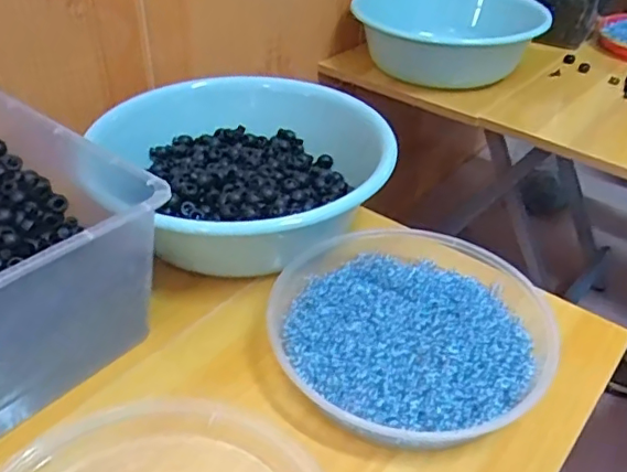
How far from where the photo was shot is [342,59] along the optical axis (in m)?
0.999

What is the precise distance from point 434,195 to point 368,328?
1210 millimetres

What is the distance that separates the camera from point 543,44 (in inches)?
40.18

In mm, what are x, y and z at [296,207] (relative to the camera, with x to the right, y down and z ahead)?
(-16, -27, 593)

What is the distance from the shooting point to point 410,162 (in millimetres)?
1604

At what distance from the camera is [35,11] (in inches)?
24.27

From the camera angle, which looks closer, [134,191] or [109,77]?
[134,191]

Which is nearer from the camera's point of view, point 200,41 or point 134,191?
point 134,191

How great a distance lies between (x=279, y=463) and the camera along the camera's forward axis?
1.404 feet

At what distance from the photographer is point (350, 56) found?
997mm

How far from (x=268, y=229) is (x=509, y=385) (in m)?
0.224

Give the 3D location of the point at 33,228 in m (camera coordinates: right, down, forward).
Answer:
(-0.244, -0.006, 0.535)

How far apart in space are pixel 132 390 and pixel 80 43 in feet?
1.283

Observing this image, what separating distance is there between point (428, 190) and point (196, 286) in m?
1.186

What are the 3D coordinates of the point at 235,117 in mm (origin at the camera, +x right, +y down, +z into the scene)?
(-91, -138, 713)

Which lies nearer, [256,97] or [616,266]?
[256,97]

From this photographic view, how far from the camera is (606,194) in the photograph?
1.423 meters

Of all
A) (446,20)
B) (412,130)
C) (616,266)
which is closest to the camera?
(446,20)

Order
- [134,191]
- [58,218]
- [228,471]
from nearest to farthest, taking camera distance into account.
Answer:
[228,471] < [134,191] < [58,218]

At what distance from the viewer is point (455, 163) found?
156.8cm

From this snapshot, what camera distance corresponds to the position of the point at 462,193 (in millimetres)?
1652

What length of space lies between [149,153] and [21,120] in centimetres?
14.6

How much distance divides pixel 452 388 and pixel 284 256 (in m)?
0.191
